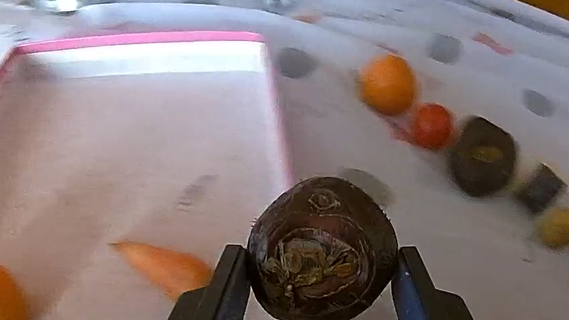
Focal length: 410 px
Which way should the camera turn, right or left, for the carrot to still be visible after whatever is at the centre of the current view has left the frame? Answer: left
If the image is cropped to the columns between its right edge and the carrot's center, is the dark block at (543, 186)'s center inside the crop? Answer: yes
If the dark block at (543, 186) and the tomato at (431, 125) are sorted by x with reverse=False, which ends up last, the dark block at (543, 186) or the tomato at (431, 125)? Answer: the dark block
From this camera angle, which side of the tomato at (431, 125) should you search to find the dark brown round fruit at (322, 259): left or right? Answer: left
